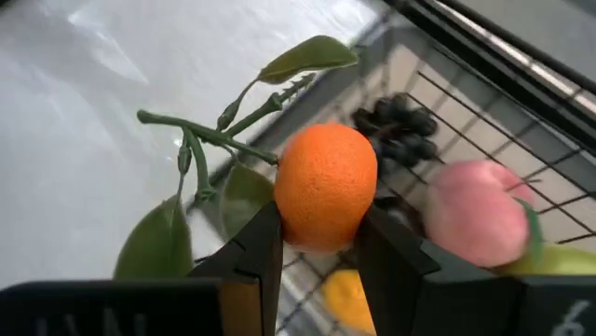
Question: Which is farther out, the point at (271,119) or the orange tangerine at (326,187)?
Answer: the point at (271,119)

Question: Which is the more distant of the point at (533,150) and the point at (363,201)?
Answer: the point at (533,150)

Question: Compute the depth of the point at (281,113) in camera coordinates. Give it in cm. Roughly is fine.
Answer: about 32 cm

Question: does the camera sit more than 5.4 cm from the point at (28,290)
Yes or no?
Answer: no

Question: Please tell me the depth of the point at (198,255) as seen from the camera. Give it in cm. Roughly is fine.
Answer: about 29 cm

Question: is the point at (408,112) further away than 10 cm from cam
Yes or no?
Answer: yes

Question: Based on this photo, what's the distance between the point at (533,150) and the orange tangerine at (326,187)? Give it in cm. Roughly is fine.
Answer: about 27 cm

